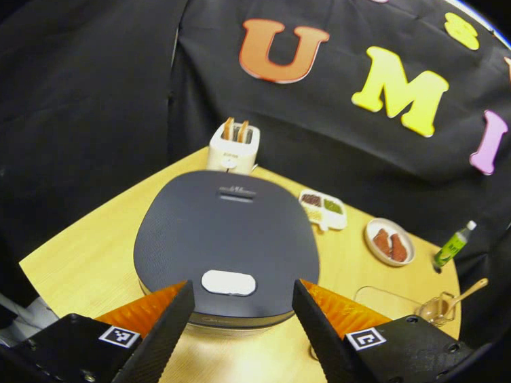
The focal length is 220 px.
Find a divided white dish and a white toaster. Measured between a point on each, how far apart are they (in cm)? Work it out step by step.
Divided white dish: at (324, 208), depth ≈ 59.6 cm
White toaster: at (234, 146), depth ≈ 47.8 cm
Difference across the image ≈ 30.2 cm
Depth difference = 59.6 - 47.8 = 11.8 cm
Straight-line distance = √(difference across the image² + depth difference²) = √(30.2² + 11.8²) = 32.4 cm
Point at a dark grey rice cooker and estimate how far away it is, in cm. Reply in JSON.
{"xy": [226, 238], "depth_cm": 22.1}
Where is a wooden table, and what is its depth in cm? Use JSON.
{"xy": [89, 266], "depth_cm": 29.8}
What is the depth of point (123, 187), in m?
0.834
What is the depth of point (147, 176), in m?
0.914
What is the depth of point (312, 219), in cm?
54.5
